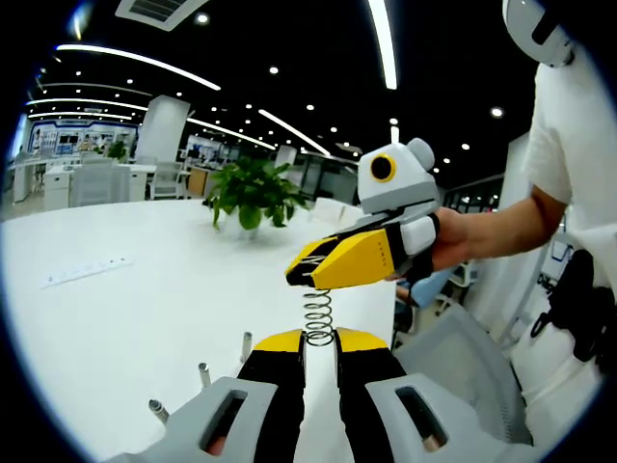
**Question:** As seen in the photo, which lies farther from the camera: point x=423, y=293 or point x=409, y=171?
**Answer:** point x=423, y=293

**Question:** How distant is point x=382, y=243 from point x=217, y=185? Answer in mm.
**Answer:** 745

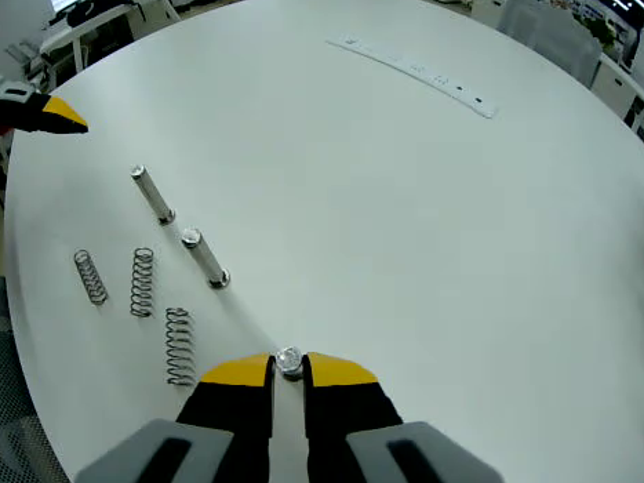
**Question:** As seen in the photo, which lies farther from the camera: point x=447, y=331 or point x=414, y=37?
**Answer:** point x=414, y=37

**Question:** How distant is point x=75, y=349 from point x=473, y=337? Answer in mm.
**Answer:** 302

